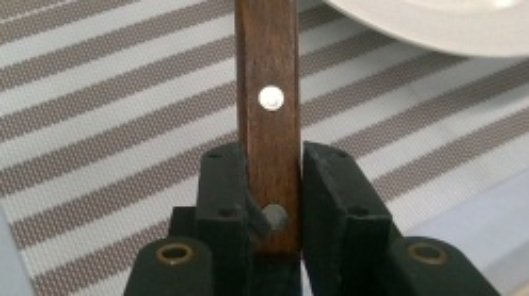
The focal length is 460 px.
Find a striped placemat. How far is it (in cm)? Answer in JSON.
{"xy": [79, 9], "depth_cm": 21.3}
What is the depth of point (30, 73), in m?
0.199
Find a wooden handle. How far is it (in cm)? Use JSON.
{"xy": [280, 139], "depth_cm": 9.9}
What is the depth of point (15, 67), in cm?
19.9
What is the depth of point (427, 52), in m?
0.230
